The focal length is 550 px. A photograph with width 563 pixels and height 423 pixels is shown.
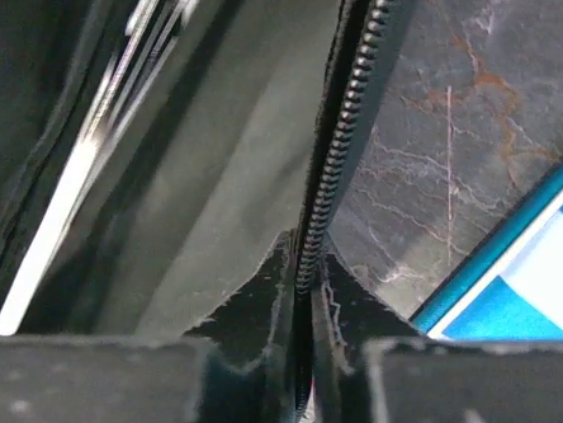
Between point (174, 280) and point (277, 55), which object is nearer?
point (277, 55)

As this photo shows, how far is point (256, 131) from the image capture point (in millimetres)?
214

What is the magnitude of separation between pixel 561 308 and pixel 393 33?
127 mm

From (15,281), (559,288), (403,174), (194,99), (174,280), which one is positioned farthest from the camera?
(15,281)

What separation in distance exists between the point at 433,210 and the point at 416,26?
2.60 inches

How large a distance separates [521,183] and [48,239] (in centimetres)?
19.8

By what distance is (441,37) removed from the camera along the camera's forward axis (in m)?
0.186

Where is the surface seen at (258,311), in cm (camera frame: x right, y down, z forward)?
(-0.4, 1.6, 9.1)

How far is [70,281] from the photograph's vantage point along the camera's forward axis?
255 mm

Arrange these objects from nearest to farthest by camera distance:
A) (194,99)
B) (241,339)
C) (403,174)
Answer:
(241,339), (403,174), (194,99)

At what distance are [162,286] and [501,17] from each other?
0.172 meters

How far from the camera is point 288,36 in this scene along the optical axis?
0.662 ft

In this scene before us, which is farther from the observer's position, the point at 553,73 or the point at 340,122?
the point at 553,73

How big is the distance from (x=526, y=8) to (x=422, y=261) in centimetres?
9.3

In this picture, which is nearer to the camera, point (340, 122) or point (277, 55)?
point (340, 122)

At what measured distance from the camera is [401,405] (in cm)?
3.9

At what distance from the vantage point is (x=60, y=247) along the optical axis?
0.250 m

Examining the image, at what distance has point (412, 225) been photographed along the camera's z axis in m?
0.198

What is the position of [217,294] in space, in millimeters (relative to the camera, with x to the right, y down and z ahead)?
(-27, 35, 236)

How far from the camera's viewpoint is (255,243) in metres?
0.224

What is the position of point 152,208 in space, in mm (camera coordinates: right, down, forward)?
(-54, -1, 235)

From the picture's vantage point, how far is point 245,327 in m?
0.084

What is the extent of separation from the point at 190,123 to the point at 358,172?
0.231 ft
